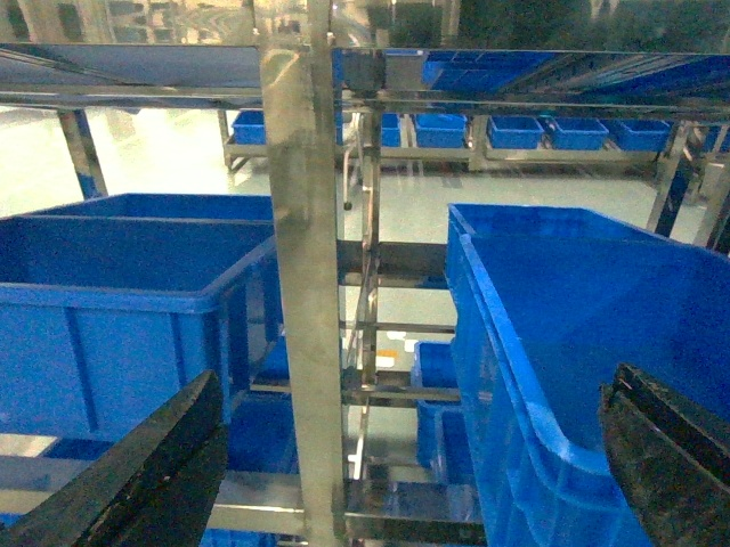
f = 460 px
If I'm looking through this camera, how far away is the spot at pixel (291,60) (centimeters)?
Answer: 22.7
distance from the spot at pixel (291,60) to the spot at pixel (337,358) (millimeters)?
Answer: 190
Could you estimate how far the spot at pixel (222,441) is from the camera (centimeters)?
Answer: 9.6
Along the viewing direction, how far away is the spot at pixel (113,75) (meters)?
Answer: 0.410
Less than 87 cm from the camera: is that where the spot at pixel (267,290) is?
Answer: Yes.
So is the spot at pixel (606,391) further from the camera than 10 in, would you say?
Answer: No.
